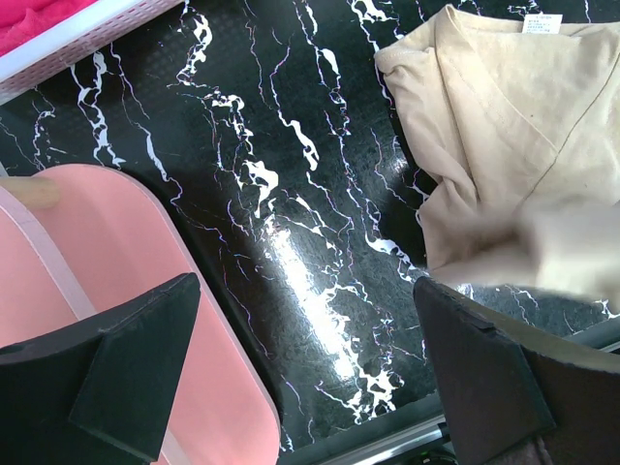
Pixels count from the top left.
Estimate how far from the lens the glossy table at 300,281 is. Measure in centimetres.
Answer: I'd say 39.5 cm.
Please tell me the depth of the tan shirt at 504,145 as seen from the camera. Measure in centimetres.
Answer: The tan shirt at 504,145 sits about 33.3 cm away.
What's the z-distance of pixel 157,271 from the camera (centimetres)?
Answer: The depth is 36.5 cm.
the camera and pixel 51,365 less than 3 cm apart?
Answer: no
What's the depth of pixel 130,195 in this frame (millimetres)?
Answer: Roughly 355 mm.
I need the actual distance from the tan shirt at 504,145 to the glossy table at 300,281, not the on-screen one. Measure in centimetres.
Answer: They're about 23.1 cm apart.
